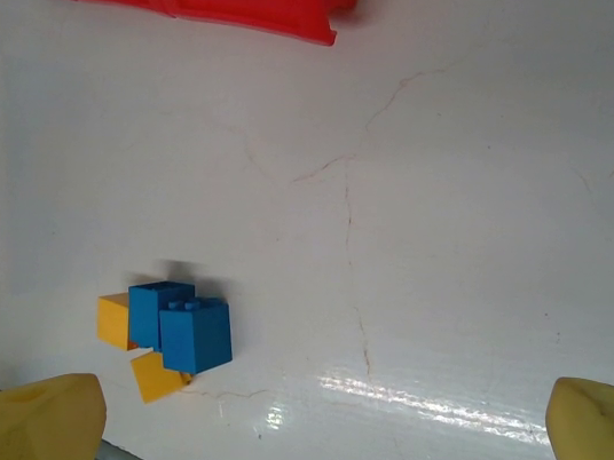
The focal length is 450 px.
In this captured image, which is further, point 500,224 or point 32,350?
point 32,350

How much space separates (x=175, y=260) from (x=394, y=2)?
0.221 m

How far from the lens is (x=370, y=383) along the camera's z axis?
24.0cm

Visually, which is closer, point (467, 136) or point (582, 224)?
point (582, 224)

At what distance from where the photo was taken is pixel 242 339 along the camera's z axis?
0.294 m

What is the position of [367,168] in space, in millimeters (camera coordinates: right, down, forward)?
(32, -32, 238)

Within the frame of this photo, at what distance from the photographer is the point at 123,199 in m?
0.365

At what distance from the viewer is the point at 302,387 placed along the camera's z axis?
26.6cm

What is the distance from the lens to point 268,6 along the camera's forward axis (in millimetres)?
229

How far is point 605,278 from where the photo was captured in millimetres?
177

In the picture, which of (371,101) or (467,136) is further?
(371,101)

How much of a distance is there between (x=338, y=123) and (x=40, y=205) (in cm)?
34.3

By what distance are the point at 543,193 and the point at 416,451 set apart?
5.57 inches

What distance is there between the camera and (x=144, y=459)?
0.361m

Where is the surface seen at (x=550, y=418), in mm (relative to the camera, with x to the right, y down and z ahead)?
(51, 40, 92)

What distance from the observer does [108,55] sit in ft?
1.221

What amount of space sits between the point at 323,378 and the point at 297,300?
4.7 cm
